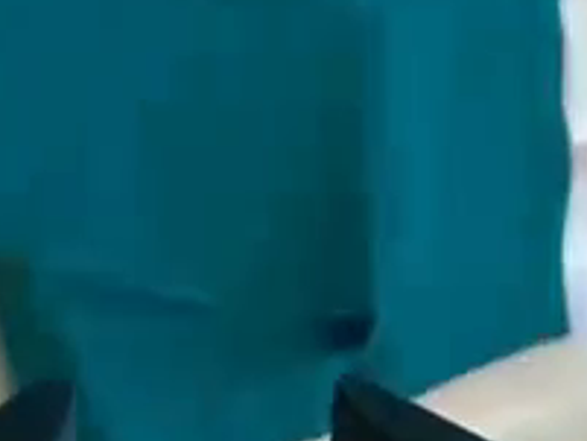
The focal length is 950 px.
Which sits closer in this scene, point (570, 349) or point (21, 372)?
point (21, 372)

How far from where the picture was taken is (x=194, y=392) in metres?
0.208

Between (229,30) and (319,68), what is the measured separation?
1.12 inches

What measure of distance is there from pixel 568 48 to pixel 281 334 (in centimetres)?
16.7

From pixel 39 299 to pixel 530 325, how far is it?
19.4 cm

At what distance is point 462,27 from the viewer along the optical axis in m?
0.284

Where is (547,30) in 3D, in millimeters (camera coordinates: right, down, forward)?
(79, -60, 322)

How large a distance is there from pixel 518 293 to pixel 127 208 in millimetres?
167

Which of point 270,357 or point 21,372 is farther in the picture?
point 270,357

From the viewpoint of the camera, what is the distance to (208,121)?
20.3cm

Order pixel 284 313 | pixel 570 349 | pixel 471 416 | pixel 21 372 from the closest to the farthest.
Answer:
pixel 21 372
pixel 284 313
pixel 471 416
pixel 570 349

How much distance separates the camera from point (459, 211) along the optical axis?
288 mm

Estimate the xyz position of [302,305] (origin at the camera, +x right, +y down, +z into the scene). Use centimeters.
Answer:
(0.1, 2.0, 22.9)

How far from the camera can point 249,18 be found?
21.1 cm

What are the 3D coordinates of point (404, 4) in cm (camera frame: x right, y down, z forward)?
(2.8, -5.7, 26.0)

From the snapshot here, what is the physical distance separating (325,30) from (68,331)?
95 mm

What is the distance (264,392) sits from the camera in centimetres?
22.6

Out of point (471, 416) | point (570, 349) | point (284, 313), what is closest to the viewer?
point (284, 313)

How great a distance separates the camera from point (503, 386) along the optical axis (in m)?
0.316

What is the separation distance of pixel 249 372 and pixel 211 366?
0.044 feet

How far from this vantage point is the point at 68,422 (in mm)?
88

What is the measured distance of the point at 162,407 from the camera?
0.201 meters

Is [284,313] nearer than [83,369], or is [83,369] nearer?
[83,369]
